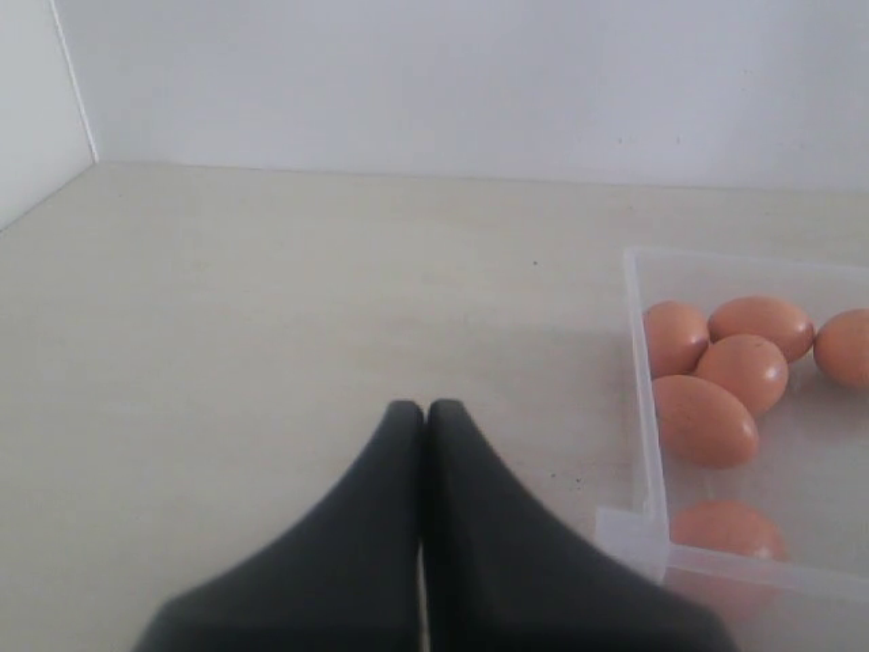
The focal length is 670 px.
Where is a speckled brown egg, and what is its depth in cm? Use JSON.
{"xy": [843, 338], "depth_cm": 37.0}
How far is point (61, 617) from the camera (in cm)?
29.1
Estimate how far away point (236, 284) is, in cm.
52.4
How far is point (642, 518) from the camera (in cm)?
24.0
